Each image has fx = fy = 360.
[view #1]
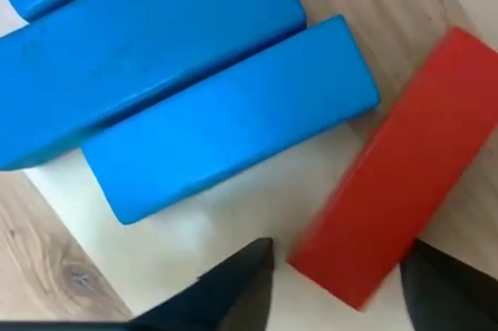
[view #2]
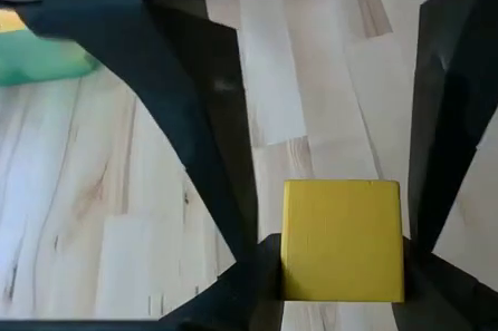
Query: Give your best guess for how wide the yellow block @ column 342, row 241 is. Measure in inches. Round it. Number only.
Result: 1
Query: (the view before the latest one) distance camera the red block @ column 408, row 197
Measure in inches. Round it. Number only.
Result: 4
